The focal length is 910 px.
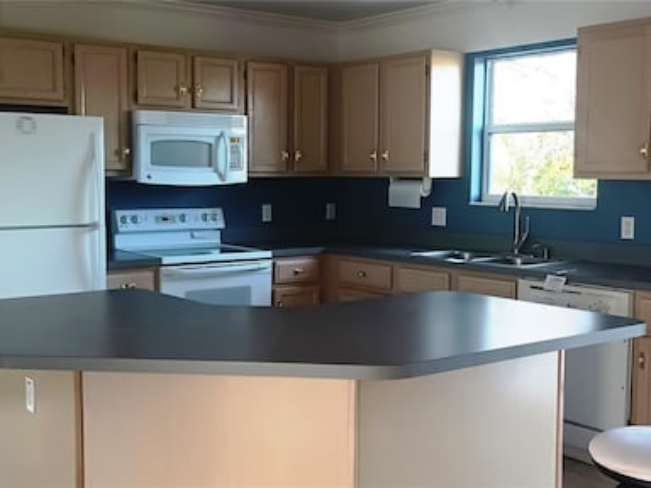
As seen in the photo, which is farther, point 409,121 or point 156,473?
point 409,121

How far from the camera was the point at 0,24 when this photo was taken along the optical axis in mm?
4674

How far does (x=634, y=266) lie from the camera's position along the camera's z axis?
4331 mm

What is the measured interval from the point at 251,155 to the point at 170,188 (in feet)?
1.71

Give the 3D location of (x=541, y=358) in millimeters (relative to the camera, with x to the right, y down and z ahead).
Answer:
(604, 320, 2554)

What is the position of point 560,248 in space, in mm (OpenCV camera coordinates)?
(1221, 22, 4758)

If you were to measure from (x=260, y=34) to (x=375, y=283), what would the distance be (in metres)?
1.80

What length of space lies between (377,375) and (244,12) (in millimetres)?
3951

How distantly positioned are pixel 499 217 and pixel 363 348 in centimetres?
306

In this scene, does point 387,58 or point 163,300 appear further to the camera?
point 387,58

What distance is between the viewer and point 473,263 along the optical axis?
4430 millimetres

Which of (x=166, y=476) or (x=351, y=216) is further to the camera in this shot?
(x=351, y=216)

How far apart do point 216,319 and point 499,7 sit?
3.08m

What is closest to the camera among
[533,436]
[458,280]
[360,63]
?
[533,436]

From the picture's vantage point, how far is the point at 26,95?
14.5 feet

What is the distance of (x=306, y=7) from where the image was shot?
5.37m

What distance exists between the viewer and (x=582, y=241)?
15.2 feet

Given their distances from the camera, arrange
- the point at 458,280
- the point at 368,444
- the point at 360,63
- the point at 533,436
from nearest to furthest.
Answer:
1. the point at 368,444
2. the point at 533,436
3. the point at 458,280
4. the point at 360,63

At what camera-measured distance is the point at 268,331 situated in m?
2.35

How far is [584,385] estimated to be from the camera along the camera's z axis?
158 inches

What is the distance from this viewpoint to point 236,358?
2.04 m

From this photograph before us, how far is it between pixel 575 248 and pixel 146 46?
2490 millimetres

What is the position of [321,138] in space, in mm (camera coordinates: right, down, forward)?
(-27, -651, 5572)
